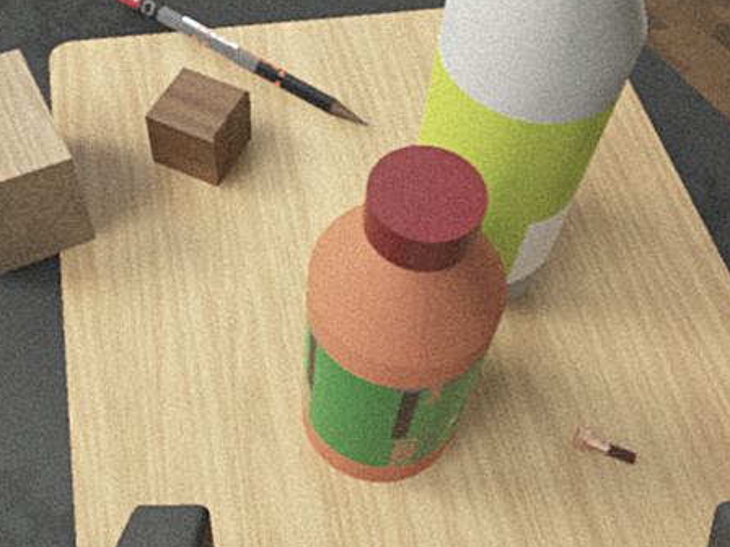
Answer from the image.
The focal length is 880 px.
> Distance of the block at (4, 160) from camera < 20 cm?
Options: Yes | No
No
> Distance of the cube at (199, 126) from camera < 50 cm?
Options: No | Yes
Yes
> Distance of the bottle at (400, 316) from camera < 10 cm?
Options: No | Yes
No
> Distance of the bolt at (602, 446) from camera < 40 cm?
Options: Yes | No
Yes
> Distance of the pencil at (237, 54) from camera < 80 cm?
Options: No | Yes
Yes
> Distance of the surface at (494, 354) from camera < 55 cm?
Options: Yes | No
Yes
